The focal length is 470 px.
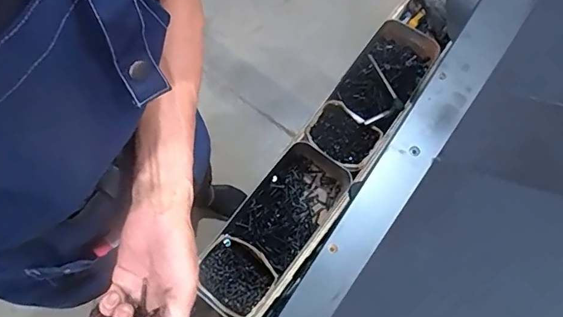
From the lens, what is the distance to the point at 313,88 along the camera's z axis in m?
1.633

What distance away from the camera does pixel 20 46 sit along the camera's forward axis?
249 mm

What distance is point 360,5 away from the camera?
1.646 metres

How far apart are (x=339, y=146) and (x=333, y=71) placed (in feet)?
2.699

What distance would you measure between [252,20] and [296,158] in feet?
3.236

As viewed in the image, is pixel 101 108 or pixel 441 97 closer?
pixel 101 108

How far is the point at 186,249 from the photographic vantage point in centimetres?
42.1

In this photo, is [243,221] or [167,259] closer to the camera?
[167,259]

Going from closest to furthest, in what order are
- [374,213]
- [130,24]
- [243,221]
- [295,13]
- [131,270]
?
[130,24], [131,270], [374,213], [243,221], [295,13]

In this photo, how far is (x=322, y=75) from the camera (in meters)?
1.632

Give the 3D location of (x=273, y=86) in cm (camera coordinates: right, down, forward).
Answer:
(-2.7, -23.5, 151.3)

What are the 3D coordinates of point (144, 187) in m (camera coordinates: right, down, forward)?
(-0.131, 0.027, 0.443)

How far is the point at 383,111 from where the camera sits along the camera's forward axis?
84.5 cm

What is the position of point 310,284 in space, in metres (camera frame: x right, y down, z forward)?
(0.031, 0.134, 0.500)

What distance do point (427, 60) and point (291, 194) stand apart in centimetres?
37.9

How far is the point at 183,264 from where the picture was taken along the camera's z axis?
416mm

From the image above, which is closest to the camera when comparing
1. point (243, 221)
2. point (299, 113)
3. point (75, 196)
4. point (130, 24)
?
point (130, 24)

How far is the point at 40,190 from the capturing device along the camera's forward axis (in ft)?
1.126

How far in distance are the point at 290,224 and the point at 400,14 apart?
0.497 metres

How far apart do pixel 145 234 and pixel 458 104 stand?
392 millimetres

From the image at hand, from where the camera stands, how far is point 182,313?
1.335ft

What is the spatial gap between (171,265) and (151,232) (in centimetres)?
3.7

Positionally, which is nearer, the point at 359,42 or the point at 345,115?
the point at 345,115
